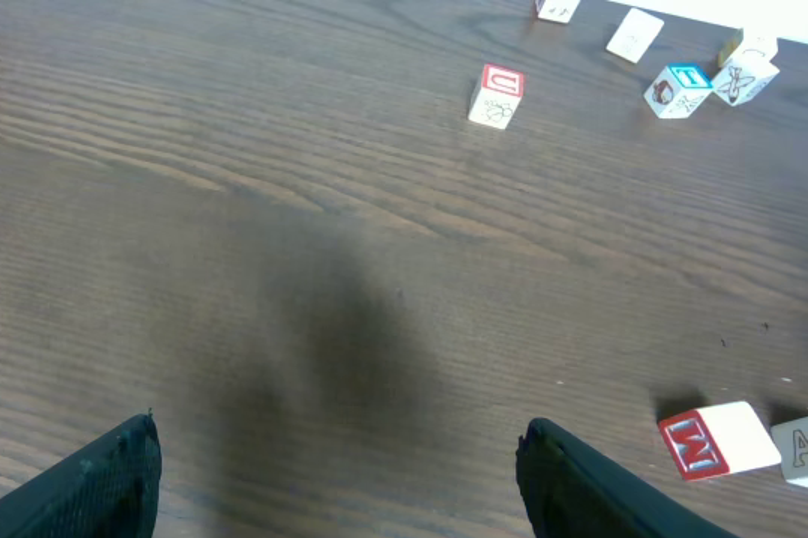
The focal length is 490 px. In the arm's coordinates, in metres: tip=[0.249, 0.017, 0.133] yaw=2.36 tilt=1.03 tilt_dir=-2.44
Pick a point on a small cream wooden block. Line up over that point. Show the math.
Small cream wooden block: at (498, 92)
Spot straight below the gripper: (293, 518)
Offset right in the image ≈ 0.128 m
Offset up in the image ≈ 0.270 m
Image right, in the arm's axes = (cos(yaw), sin(yaw)) = (cos(2.36), sin(2.36)) = (-0.710, 0.704)
Image up, in the arm's axes = (-sin(yaw), cos(yaw)) = (-0.704, -0.710)
Move = offset right * image right + offset up * image up = 0.128 * (-0.710, 0.704) + 0.270 * (-0.704, -0.710) = (-0.281, -0.102) m
Goal = tip + move = (0.249, 0.017) + (-0.281, -0.102) = (-0.032, -0.085) m
Distance to move = sqrt((-0.281)^2 + (-0.102)^2) = 0.299 m
Lined up already (within 0.02 m)? 0.299 >= 0.02, so no
